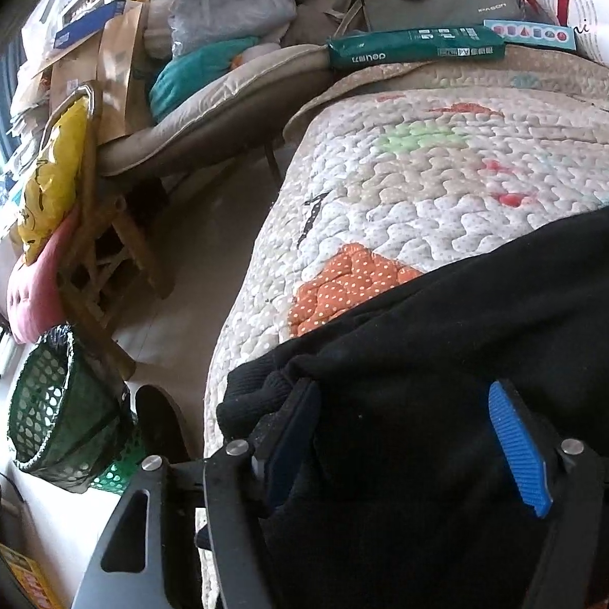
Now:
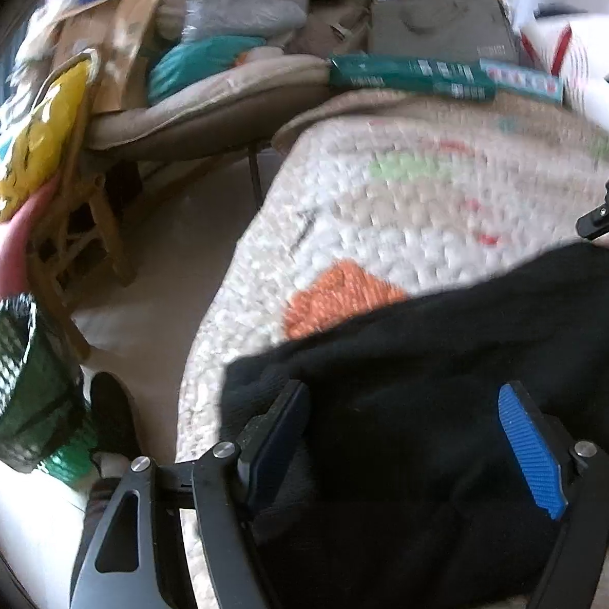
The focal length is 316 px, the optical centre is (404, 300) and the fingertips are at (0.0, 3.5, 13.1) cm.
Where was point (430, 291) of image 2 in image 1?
[444, 265]
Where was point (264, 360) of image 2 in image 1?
[267, 364]
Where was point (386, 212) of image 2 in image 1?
[396, 187]
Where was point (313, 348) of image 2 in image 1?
[315, 347]
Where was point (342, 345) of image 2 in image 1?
[346, 340]
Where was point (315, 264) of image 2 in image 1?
[321, 253]
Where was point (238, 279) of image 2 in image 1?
[252, 279]
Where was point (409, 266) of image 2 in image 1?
[421, 241]
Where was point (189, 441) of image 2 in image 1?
[212, 449]
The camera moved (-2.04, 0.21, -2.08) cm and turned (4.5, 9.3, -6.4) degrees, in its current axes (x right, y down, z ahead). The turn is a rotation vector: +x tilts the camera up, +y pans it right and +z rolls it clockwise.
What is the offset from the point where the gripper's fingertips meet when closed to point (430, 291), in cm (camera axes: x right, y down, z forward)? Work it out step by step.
Same point in image 1: (444, 265)
Lens distortion: small
With the camera's turn undone = (444, 265) rotated by (-4.5, -9.3, 6.4) degrees = (395, 292)
Parallax in x = 395 − 430 = -35 px
Pixels from centre = 395 − 404 = -9 px
Depth = (focal length × move right − pixels from centre × move ahead) ÷ parallax = (316 × (-2.04) − (-9) × (-2.08)) ÷ (-35) = (-644.64 − 18.72) ÷ (-35) = -663.36 ÷ (-35) = 19.0 cm
Right of the camera = (x − centre x) × depth ÷ focal length = (430 − 404) × 19.0 ÷ 316 = 1.6 cm
Down from the camera = (y − centre y) × depth ÷ focal length = (291 − 300) × 19.0 ÷ 316 = -0.5 cm
From the fingertips = (right, down, depth) − fingertips = (1.6, -0.5, 19.0) − (0.0, 3.5, 13.1) = (1.6, -4.0, 5.9) cm
Between the fingers? no
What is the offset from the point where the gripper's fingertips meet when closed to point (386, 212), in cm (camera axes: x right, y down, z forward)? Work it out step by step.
Same point in image 1: (396, 187)
Lens distortion: small
With the camera's turn undone = (396, 187) rotated by (-4.5, -9.3, 6.4) degrees = (356, 210)
Parallax in x = 356 − 386 = -30 px
Pixels from centre = 356 − 404 = -48 px
Depth = (focal length × move right − pixels from centre × move ahead) ÷ parallax = (316 × (-2.04) − (-48) × (-2.08)) ÷ (-30) = (-644.64 − 99.84) ÷ (-30) = -744.48 ÷ (-30) = 24.8 cm
Right of the camera ≈ -1.5 cm
Down from the camera ≈ -7.1 cm
From the fingertips = (right, down, depth) − fingertips = (-1.5, -7.1, 24.8) − (0.0, 3.5, 13.1) = (-1.5, -10.6, 11.7) cm
Between the fingers? no
